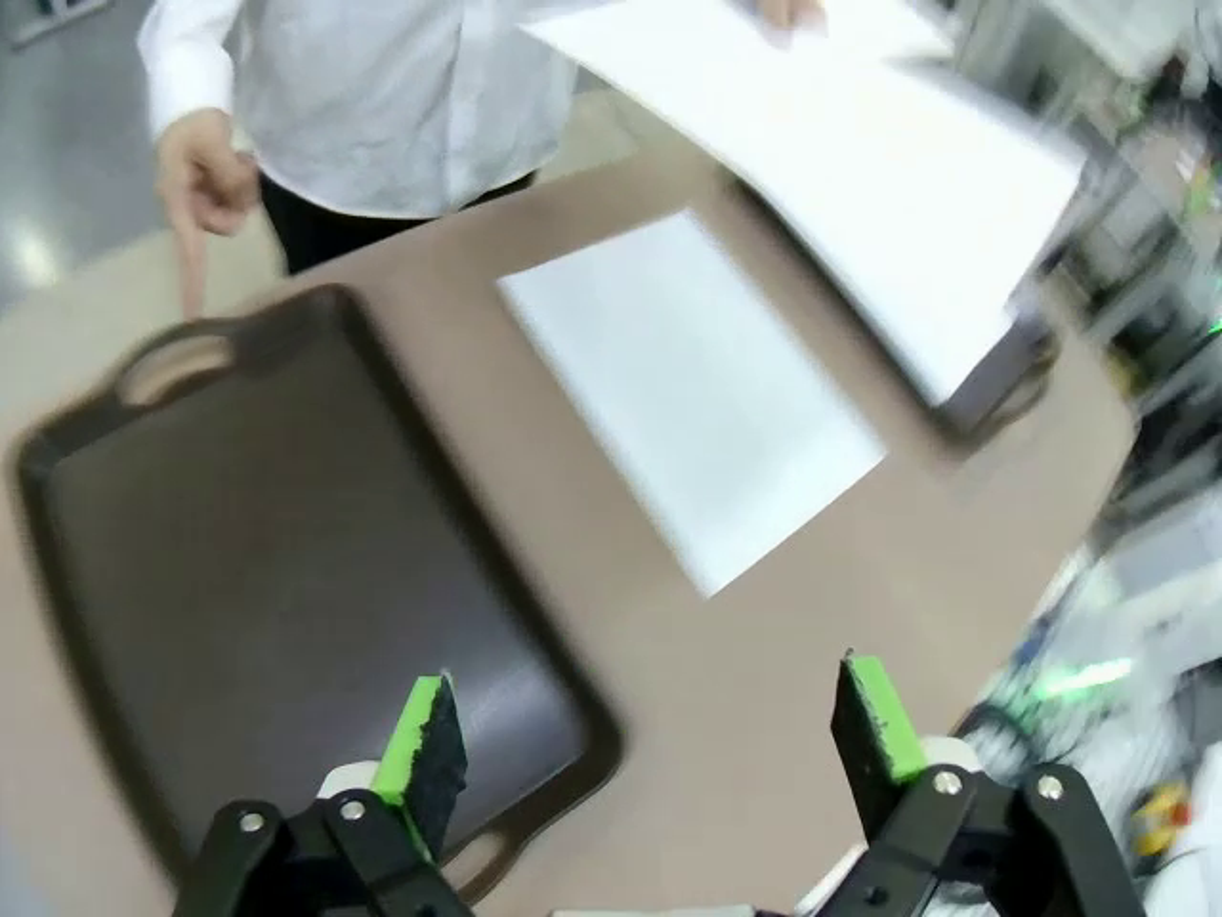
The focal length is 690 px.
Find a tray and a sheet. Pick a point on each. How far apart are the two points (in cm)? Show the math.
Tray: pixel (264, 549), depth ≈ 40.3 cm
Sheet: pixel (732, 438), depth ≈ 54.4 cm
Gap in the image plane ≈ 32.7 cm
Depth gap = 54.4 − 40.3 = 14.1 cm
Straight-line distance = √(gap in the image plane² + depth gap²) = √(32.7² + 14.1²) = 35.6 cm
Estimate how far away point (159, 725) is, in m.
0.34
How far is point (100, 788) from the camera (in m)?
0.31
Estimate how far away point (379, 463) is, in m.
0.45
